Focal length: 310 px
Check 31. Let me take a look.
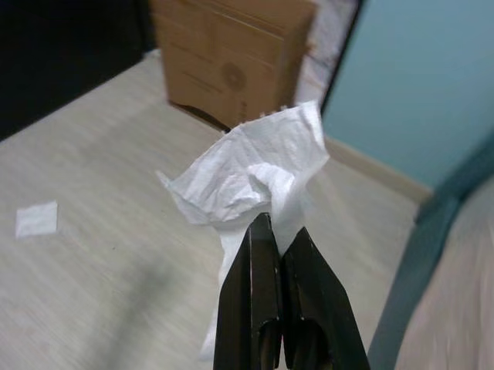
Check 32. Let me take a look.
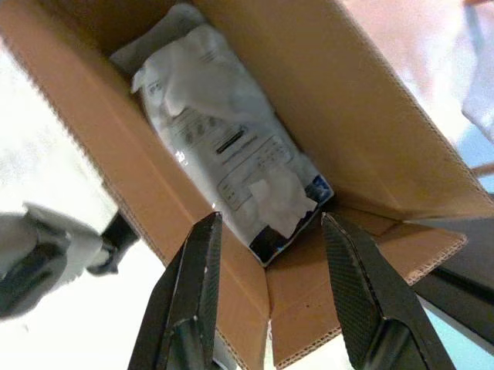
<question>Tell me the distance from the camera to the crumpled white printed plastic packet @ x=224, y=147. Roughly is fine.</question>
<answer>~412 mm.</answer>
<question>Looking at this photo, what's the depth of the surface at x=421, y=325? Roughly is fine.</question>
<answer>~67 mm.</answer>
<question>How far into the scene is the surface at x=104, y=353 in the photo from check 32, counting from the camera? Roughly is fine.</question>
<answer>~599 mm.</answer>
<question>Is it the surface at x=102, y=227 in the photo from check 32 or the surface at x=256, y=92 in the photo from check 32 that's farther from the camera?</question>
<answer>The surface at x=102, y=227 in the photo from check 32.</answer>
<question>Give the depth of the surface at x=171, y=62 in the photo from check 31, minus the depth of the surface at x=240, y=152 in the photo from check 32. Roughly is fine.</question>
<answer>543 mm.</answer>
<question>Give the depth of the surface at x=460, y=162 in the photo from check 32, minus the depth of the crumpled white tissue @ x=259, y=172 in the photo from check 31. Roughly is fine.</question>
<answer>78 mm.</answer>
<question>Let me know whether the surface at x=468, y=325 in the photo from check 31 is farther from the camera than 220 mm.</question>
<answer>Yes.</answer>
